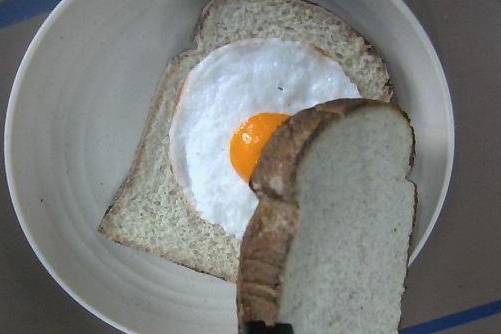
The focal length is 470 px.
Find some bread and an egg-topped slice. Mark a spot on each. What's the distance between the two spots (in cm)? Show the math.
Bread: at (325, 251), depth ≈ 16.0 cm
Egg-topped slice: at (252, 83), depth ≈ 19.4 cm
Gap across the image ≈ 6.9 cm
Depth gap = 19.4 - 16.0 = 3.4 cm
Straight-line distance = sqrt(gap across the image^2 + depth gap^2) = sqrt(6.9^2 + 3.4^2) = 7.7 cm
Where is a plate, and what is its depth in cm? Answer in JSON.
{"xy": [94, 63], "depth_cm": 20.0}
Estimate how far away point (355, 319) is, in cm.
17.5
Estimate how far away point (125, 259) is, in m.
0.237
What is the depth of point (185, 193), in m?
0.213
